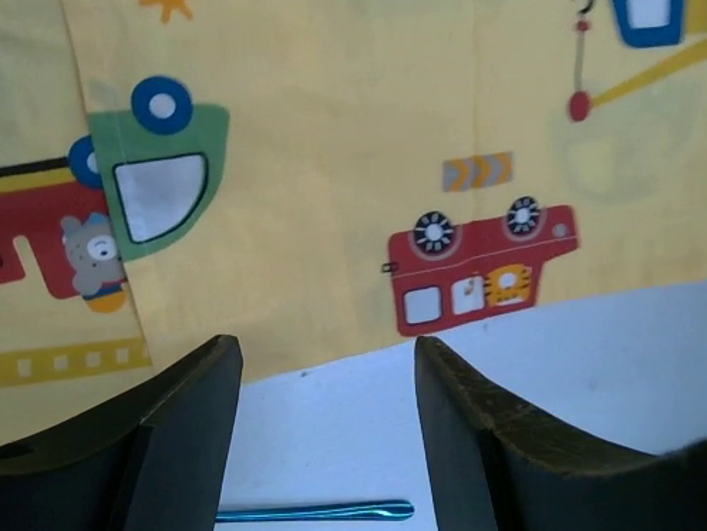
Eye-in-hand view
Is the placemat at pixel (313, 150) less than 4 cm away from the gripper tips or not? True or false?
False.
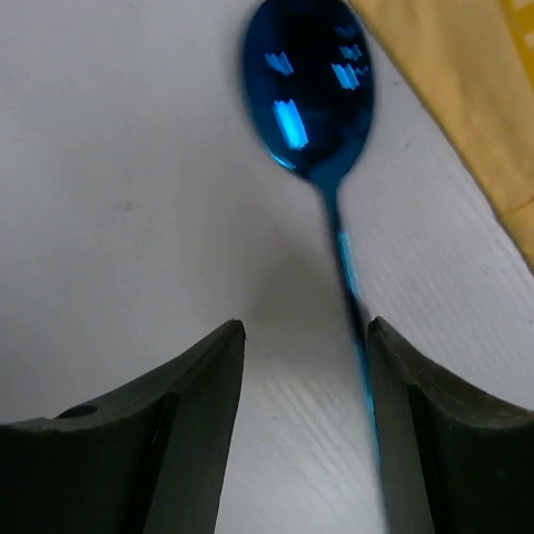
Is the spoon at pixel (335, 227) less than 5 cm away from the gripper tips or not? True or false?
True.
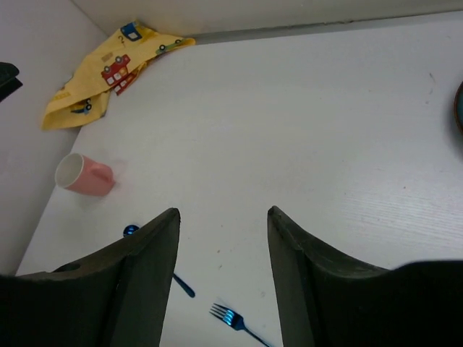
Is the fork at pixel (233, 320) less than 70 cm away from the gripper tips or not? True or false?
True.
